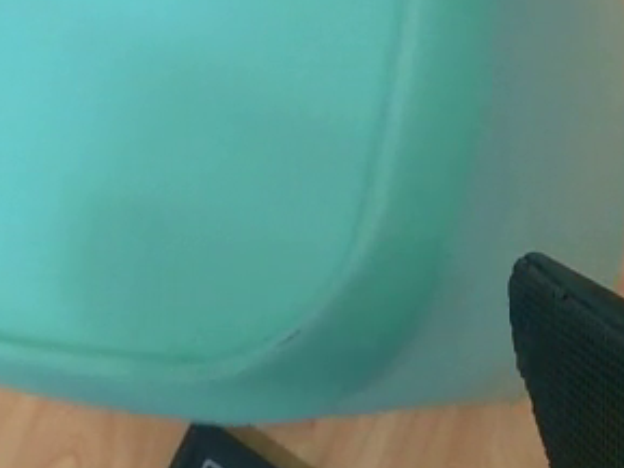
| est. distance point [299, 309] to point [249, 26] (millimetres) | 54 |
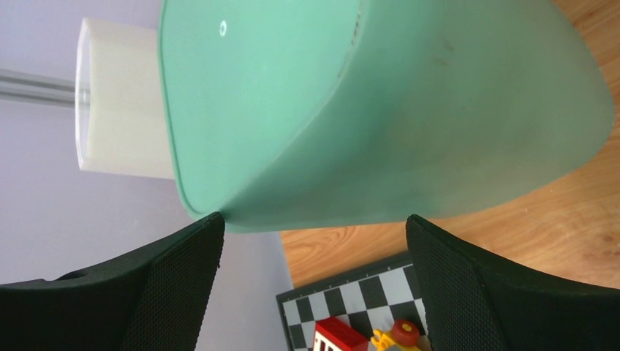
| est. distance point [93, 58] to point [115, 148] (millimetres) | 86 |
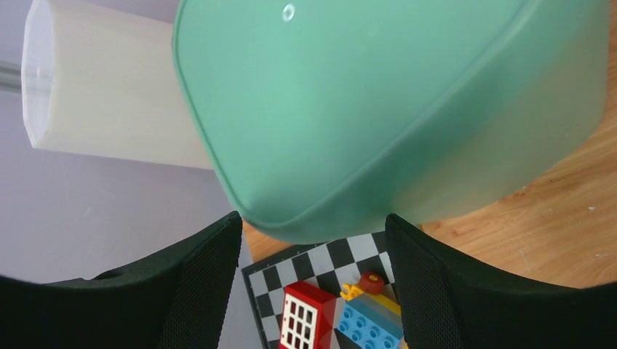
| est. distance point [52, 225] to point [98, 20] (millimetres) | 287 |
